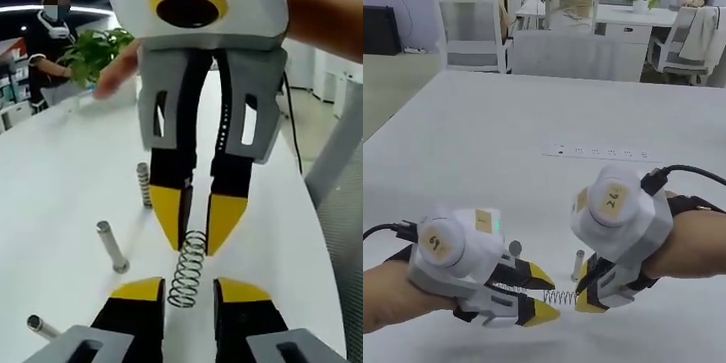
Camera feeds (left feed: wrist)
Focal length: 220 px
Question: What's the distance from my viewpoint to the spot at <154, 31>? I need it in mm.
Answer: 85 millimeters.

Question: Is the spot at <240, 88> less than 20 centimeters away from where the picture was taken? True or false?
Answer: True.

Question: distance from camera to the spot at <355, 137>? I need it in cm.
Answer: 20.9 centimeters.

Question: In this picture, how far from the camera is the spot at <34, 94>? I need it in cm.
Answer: 110.5 centimeters.

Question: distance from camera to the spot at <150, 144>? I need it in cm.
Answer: 12.5 centimeters.

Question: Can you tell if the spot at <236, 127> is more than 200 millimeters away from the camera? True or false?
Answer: False.

